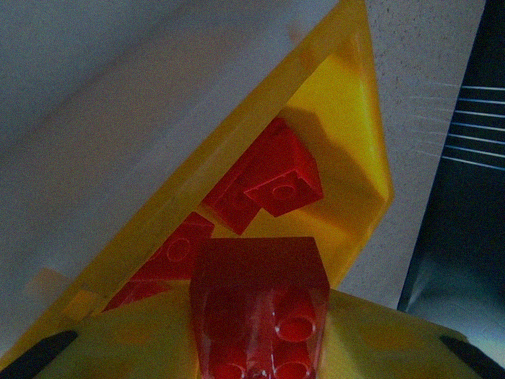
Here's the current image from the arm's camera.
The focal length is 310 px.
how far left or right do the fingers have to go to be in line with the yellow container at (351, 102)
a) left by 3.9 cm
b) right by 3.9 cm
b
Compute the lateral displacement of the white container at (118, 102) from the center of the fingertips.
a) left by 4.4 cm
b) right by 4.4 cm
a
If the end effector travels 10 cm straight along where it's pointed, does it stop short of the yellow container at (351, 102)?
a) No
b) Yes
a
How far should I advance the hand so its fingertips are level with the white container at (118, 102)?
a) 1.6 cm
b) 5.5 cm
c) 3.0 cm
c
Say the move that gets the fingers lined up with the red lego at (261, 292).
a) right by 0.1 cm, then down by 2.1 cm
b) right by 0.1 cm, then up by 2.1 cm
b
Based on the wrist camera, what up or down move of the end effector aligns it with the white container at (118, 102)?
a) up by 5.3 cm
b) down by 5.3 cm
a
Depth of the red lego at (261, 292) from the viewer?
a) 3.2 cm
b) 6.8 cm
b
